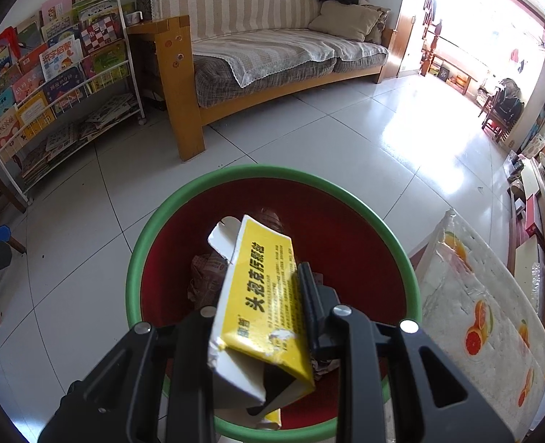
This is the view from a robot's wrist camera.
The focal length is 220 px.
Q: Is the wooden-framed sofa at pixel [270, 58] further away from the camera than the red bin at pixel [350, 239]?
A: Yep
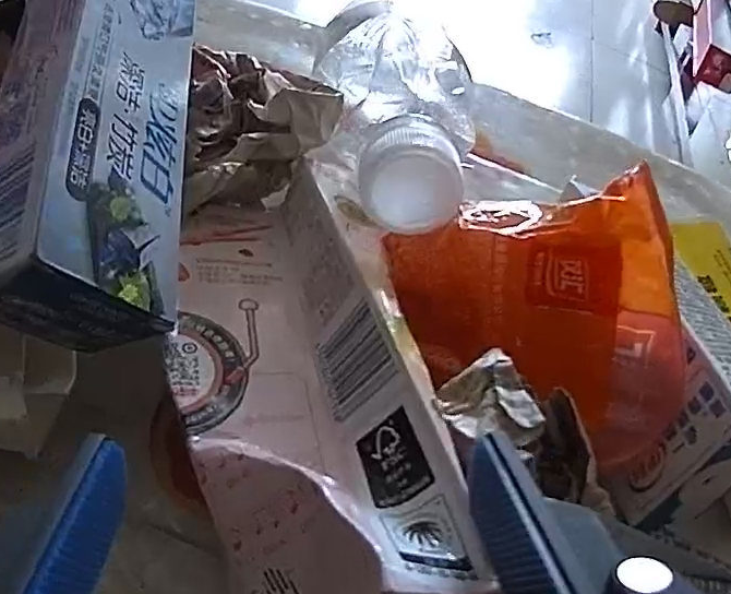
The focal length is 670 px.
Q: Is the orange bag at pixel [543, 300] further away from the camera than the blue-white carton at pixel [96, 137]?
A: Yep
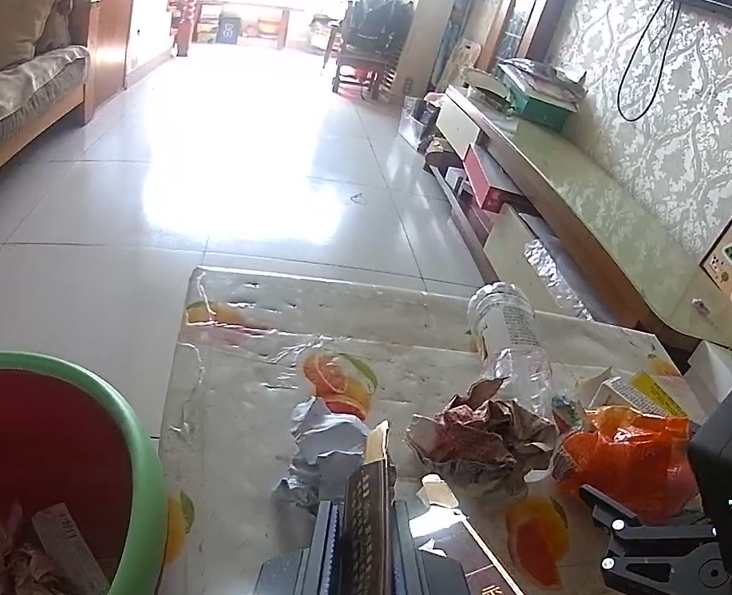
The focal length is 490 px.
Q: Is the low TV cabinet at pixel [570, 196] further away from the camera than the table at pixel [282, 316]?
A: Yep
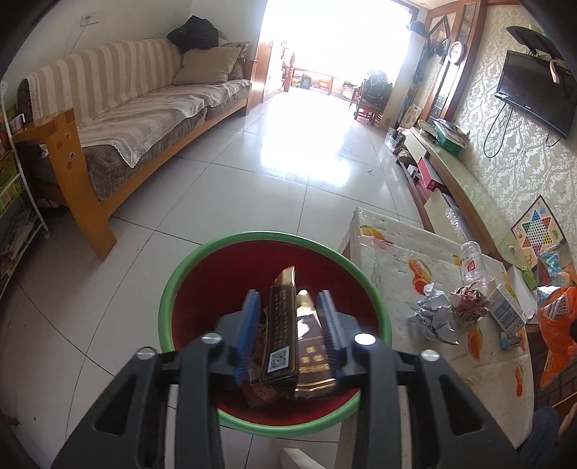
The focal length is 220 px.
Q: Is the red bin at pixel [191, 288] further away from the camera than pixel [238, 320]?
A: Yep
